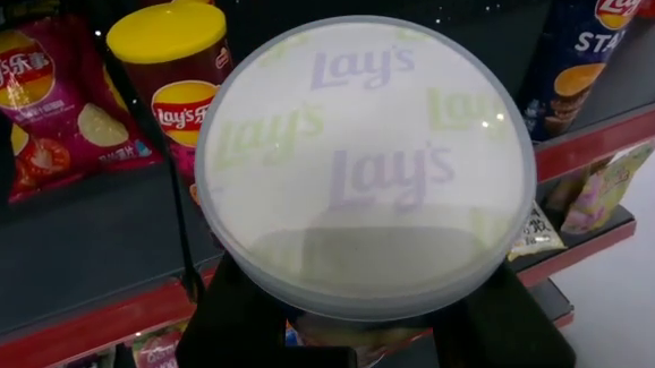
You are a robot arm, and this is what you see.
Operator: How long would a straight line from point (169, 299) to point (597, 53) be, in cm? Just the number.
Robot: 45.7
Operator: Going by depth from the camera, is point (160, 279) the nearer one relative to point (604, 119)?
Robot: Yes
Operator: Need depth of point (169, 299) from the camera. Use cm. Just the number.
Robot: 32.4
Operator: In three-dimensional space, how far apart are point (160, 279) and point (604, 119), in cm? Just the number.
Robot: 51.1
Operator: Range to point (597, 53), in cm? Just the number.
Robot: 34.8
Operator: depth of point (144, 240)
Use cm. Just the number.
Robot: 35.9
